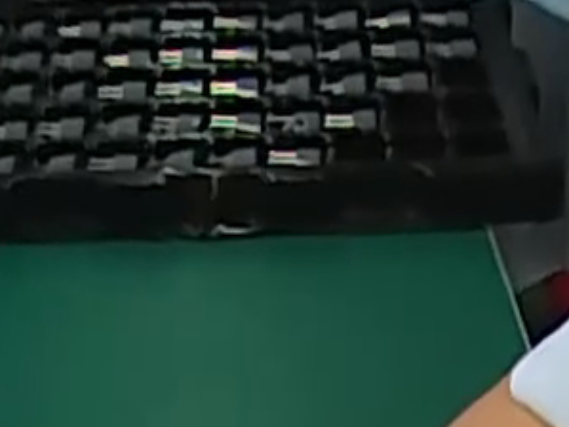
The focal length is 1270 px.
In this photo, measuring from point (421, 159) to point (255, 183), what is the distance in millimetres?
87

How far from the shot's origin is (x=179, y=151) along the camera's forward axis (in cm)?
69.2

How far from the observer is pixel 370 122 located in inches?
27.99

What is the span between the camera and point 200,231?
2.189ft

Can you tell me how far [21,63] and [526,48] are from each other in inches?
12.03

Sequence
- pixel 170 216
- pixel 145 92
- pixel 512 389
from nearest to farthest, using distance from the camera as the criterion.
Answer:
pixel 512 389
pixel 170 216
pixel 145 92

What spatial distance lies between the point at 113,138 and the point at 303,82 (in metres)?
0.12

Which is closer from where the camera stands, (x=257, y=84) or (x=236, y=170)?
(x=236, y=170)

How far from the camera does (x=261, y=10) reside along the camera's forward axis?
83.3 cm

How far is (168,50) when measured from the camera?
787 millimetres

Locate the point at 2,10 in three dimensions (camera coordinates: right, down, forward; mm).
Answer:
(-183, -132, 830)

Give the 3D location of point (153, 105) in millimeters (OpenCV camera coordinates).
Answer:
(-75, -61, 731)

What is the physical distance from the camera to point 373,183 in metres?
0.67

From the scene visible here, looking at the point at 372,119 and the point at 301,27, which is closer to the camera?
the point at 372,119

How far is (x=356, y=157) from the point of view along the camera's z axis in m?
0.68

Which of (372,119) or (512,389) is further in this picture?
(372,119)

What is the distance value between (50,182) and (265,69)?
16.3 centimetres

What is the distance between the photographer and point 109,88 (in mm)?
757

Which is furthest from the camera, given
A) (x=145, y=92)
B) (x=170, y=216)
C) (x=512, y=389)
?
(x=145, y=92)

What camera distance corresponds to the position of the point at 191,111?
0.72 metres

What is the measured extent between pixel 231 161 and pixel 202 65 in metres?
0.11

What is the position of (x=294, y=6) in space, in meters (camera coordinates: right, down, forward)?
(0.006, -0.132, 0.825)
